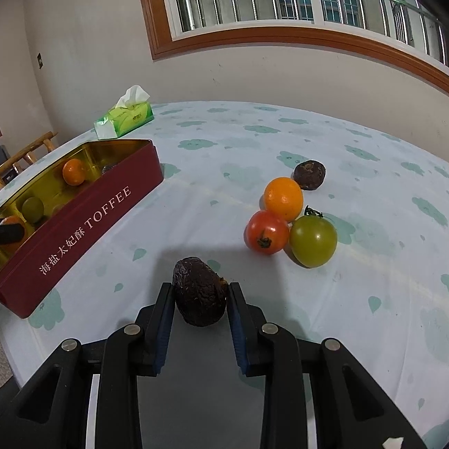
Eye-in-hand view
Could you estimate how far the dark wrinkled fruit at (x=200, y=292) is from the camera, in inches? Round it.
It's about 4 in away.

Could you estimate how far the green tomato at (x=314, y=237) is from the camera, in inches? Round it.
It's about 5 in away.

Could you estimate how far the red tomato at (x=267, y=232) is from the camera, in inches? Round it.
It's about 6 in away.

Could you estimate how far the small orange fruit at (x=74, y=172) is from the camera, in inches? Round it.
It's about 11 in away.

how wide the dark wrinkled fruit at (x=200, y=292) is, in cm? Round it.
Best guess: 3 cm.

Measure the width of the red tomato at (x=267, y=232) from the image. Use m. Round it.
0.03 m wide.

